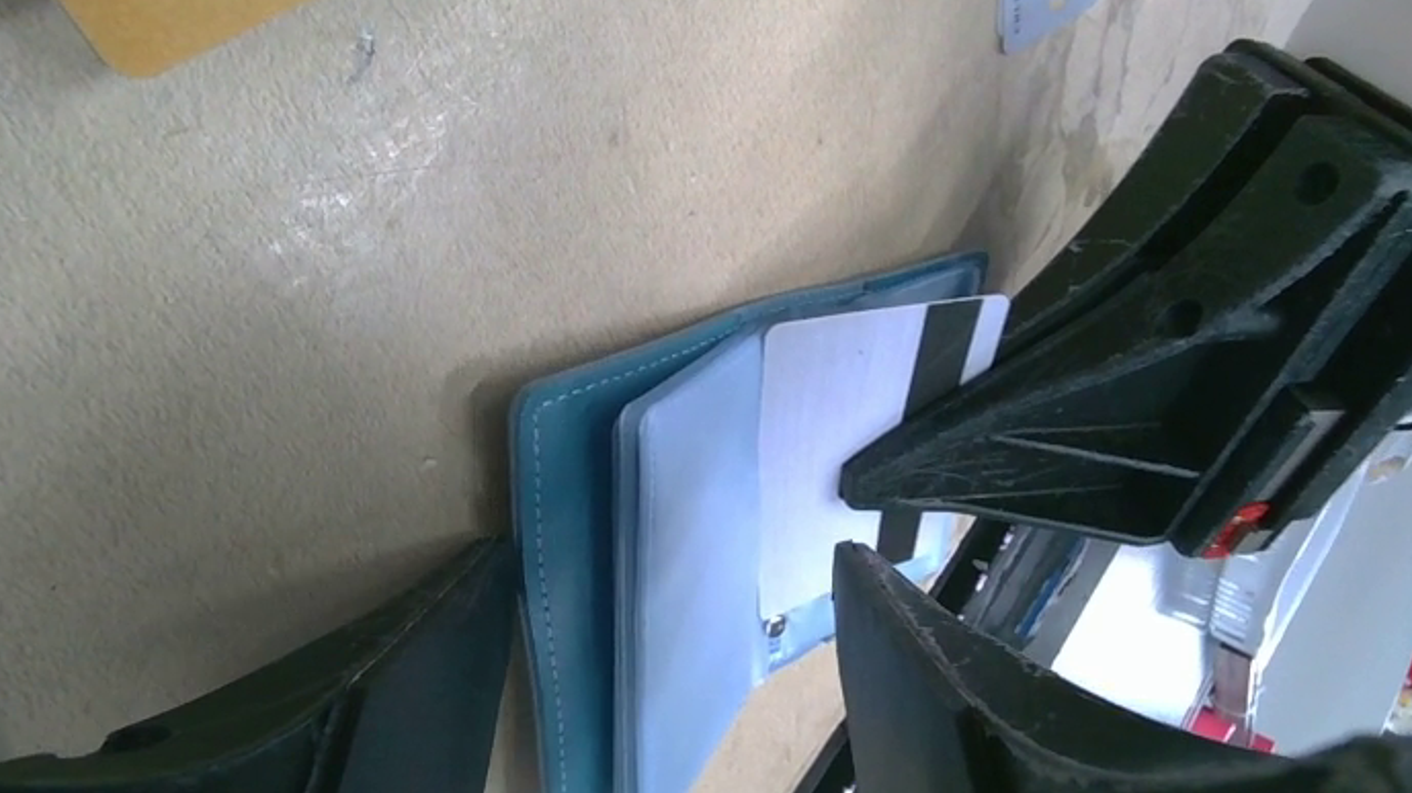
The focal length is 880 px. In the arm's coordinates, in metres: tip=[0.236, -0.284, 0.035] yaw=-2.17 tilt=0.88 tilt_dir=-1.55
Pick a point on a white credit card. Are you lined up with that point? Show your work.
White credit card: pixel (865, 363)
Spot straight below the gripper: (632, 534)
Offset right in the image: about 0.064 m
Offset up in the image: about 0.018 m
Image right, in the arm's axes = (cos(yaw), sin(yaw)) = (cos(-2.17), sin(-2.17)) = (-0.564, -0.826)
Image up, in the arm's axes = (-sin(yaw), cos(yaw)) = (0.826, -0.564)
Move = offset right * image right + offset up * image up = 0.064 * (-0.564, -0.826) + 0.018 * (0.826, -0.564) = (-0.021, -0.063) m
Target = tip + move = (0.236, -0.284) + (-0.021, -0.063) = (0.215, -0.347) m
Distance to move = sqrt((-0.021)^2 + (-0.063)^2) = 0.066 m
Lined up (within 0.02 m)? 0.066 >= 0.02, so no
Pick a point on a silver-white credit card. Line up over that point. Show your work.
Silver-white credit card: pixel (1040, 13)
Spot straight below the gripper: (632, 534)
Offset right in the image: about 0.158 m
Offset up in the image: about 0.092 m
Image right, in the arm's axes = (cos(yaw), sin(yaw)) = (cos(-2.17), sin(-2.17)) = (-0.564, -0.826)
Image up, in the arm's axes = (-sin(yaw), cos(yaw)) = (0.826, -0.564)
Move = offset right * image right + offset up * image up = 0.158 * (-0.564, -0.826) + 0.092 * (0.826, -0.564) = (-0.013, -0.182) m
Target = tip + move = (0.236, -0.284) + (-0.013, -0.182) = (0.223, -0.466) m
Distance to move = sqrt((-0.013)^2 + (-0.182)^2) = 0.182 m
Lined up before moving (within 0.02 m)? 0.182 >= 0.02, so no
